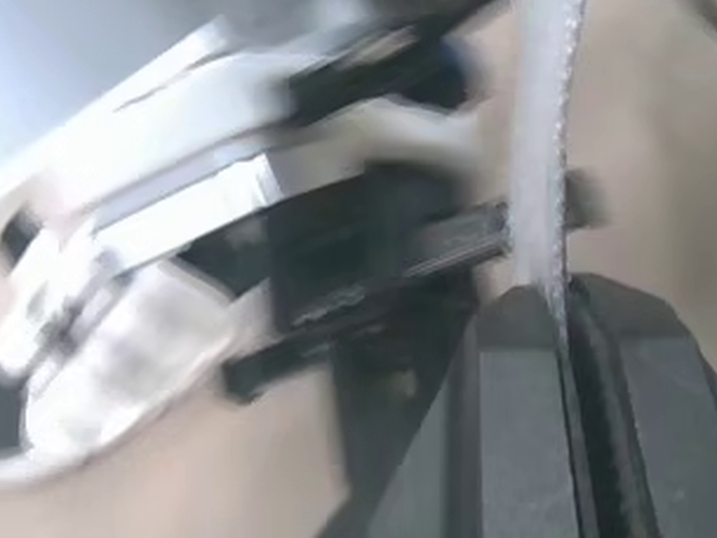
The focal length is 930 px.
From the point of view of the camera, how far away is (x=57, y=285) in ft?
1.241

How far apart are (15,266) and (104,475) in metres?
0.114

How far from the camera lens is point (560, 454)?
64mm

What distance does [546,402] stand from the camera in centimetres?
6.8

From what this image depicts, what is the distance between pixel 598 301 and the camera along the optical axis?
0.080 metres

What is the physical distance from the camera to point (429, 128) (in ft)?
0.682

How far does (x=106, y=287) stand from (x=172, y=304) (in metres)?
0.025

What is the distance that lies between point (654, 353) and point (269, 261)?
13.5 centimetres

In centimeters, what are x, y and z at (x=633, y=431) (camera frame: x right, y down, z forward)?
(2.0, 1.2, 6.5)

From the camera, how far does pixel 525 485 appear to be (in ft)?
0.202

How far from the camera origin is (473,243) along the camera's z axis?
0.644 feet

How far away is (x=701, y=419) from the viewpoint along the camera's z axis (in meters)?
0.067

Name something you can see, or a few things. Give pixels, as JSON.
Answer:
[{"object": "thin white strap", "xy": [546, 66]}]

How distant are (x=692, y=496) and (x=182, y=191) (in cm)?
13.4

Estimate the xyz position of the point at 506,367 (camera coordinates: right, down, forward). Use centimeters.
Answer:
(1.1, 0.8, 7.1)
